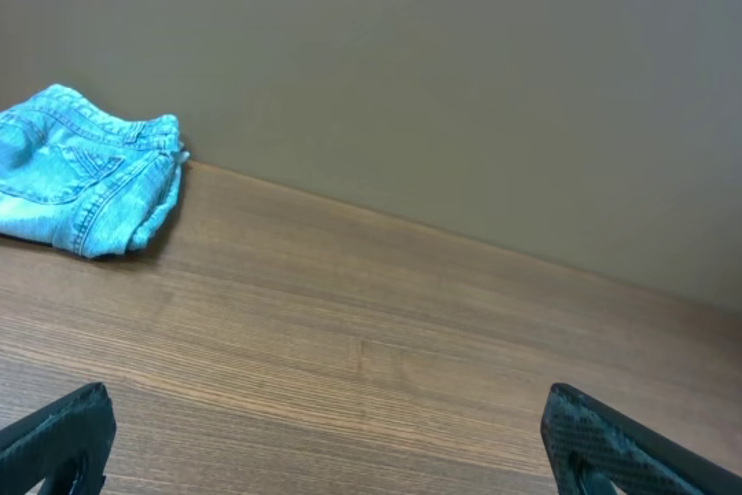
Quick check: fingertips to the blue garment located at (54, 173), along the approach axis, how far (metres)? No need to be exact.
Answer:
About 0.34 m, forward only.
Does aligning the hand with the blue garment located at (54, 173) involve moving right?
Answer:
Nope
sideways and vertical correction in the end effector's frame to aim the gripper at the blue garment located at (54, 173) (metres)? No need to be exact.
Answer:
Shift 0.27 m left and 0.05 m down.
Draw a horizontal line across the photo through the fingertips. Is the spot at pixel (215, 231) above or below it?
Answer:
The spot at pixel (215, 231) appears above the fingertips in the photo.
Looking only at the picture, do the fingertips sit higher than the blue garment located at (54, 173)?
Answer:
Nope.
